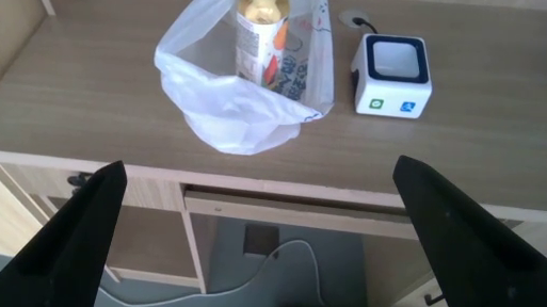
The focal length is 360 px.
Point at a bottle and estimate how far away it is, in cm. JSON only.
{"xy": [262, 2], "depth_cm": 43.8}
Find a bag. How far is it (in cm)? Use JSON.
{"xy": [243, 118], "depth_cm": 42.0}
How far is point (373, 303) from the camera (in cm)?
102.0
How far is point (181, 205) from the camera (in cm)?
58.8
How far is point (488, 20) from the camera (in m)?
0.672
